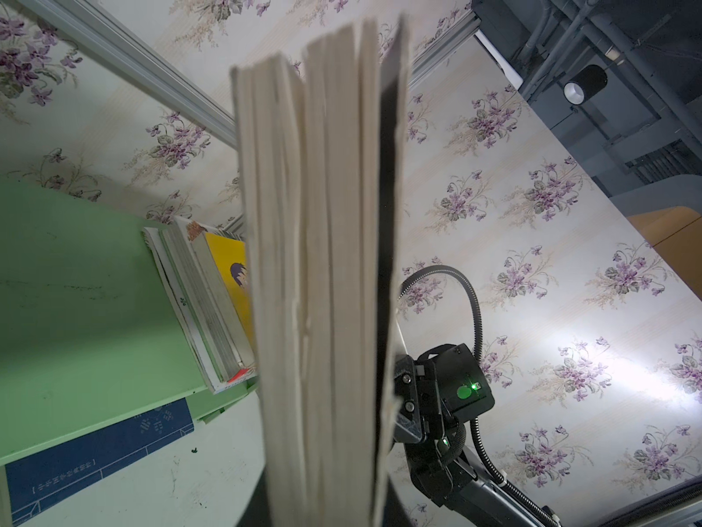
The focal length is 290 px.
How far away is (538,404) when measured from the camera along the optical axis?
738 mm

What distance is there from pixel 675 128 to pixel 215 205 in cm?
267.2

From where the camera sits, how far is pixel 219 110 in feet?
1.42

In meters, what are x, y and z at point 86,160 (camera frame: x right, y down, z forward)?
(-0.398, -0.145, 0.407)

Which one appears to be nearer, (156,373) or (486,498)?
(156,373)

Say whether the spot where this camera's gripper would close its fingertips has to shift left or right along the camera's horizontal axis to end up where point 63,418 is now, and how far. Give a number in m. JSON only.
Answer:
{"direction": "left", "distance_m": 0.163}

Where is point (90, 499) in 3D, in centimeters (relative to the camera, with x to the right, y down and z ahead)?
(-33.8, 28.7, 35.6)

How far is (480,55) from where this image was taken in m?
0.75

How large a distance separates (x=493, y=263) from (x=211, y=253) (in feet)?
2.20

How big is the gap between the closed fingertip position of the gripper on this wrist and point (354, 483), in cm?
4.1

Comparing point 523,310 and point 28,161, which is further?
point 523,310

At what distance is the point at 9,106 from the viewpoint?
0.986ft

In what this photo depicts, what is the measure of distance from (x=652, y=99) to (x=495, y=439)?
2321 mm

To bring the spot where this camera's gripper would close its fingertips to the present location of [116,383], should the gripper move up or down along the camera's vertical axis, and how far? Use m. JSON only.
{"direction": "down", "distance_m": 0.031}

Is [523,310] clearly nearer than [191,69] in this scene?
No

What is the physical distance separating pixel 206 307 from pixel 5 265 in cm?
14.7

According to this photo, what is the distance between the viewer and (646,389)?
70.2 cm

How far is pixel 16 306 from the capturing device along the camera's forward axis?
0.17 m

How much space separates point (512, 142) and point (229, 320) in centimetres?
75.5

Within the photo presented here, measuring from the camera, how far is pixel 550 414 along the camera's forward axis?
734 mm

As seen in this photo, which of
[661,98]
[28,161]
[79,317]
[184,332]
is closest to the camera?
[79,317]

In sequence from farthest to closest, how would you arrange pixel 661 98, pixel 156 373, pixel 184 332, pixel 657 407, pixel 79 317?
pixel 661 98 → pixel 657 407 → pixel 184 332 → pixel 156 373 → pixel 79 317

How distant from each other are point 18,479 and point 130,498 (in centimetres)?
23.7

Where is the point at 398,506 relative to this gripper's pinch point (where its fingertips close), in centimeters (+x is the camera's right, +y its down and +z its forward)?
(1.8, -0.4, -3.4)

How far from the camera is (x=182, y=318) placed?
0.28m

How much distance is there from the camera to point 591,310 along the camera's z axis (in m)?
0.72

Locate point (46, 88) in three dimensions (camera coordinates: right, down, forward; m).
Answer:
(-0.357, -0.191, 0.312)
